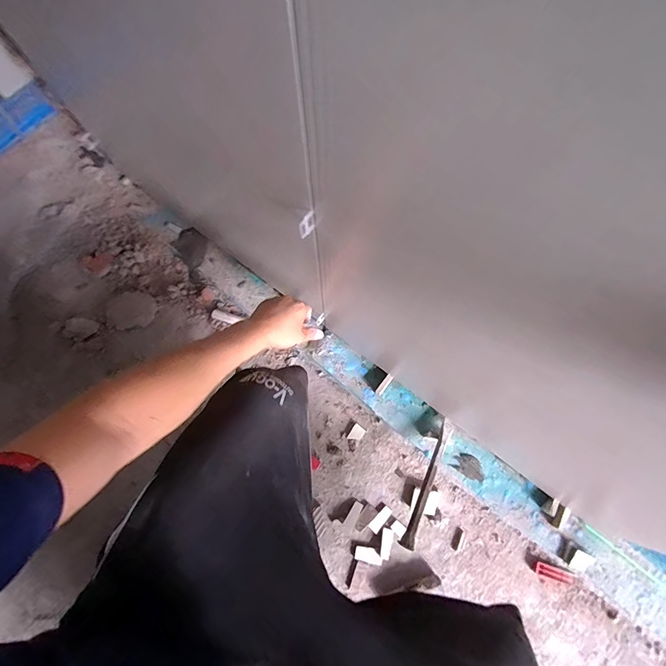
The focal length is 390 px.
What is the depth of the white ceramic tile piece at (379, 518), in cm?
72.9
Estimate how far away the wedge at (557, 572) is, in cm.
70.6
